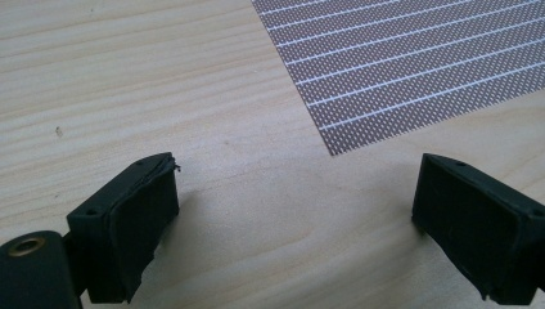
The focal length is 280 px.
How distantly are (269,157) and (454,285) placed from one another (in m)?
0.07

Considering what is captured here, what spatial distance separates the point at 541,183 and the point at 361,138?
0.07 m

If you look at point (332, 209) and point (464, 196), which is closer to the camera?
point (464, 196)

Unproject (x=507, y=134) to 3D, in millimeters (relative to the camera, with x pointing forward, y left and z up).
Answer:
(113, -96, 8)

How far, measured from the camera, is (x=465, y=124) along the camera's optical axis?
0.12m

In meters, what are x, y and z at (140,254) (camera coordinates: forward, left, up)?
(0.068, 0.032, -0.024)

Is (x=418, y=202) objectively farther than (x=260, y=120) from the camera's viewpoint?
No

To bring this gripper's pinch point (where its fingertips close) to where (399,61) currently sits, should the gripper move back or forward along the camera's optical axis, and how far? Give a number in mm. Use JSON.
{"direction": "forward", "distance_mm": 18}

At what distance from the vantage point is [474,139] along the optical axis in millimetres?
112

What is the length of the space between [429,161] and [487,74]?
0.267ft

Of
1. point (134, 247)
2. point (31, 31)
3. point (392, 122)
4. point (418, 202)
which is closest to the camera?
point (134, 247)

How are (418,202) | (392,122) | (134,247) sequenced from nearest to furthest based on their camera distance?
(134,247)
(418,202)
(392,122)

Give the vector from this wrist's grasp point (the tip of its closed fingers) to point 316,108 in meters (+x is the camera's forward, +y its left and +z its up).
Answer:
(0.005, -0.009, 0.027)

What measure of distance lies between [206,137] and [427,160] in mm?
79

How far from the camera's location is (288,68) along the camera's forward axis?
0.424 feet

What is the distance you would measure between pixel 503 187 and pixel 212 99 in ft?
0.34

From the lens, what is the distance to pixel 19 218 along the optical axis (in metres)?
0.10

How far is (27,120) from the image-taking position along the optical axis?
116mm

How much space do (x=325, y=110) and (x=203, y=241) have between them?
0.07 m

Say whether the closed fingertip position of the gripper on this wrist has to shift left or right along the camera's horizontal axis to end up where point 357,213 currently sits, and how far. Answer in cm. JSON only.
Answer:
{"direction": "right", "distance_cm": 2.1}

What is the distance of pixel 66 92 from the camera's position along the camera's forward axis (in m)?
0.12

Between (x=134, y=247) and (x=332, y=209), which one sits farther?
(x=332, y=209)

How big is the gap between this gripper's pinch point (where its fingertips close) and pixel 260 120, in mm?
26

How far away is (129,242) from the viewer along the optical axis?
2.51 inches

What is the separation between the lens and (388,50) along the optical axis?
13.5cm

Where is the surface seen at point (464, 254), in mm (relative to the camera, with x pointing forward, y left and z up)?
(70, -49, -25)

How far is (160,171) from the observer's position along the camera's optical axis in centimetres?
7.9
